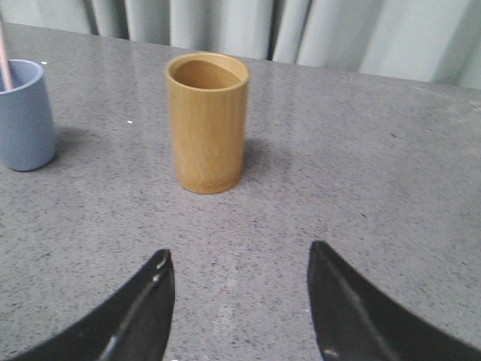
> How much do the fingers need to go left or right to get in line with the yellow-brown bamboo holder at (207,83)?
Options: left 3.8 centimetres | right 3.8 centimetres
left 3.8 centimetres
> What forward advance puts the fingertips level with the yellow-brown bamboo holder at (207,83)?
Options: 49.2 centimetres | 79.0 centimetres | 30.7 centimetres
30.7 centimetres
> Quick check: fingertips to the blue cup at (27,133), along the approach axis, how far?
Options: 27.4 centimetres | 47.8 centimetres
27.4 centimetres
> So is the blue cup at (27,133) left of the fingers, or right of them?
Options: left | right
left
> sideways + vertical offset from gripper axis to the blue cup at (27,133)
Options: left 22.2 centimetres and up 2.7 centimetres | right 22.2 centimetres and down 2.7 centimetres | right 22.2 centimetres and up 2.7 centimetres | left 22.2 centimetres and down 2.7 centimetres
left 22.2 centimetres and down 2.7 centimetres
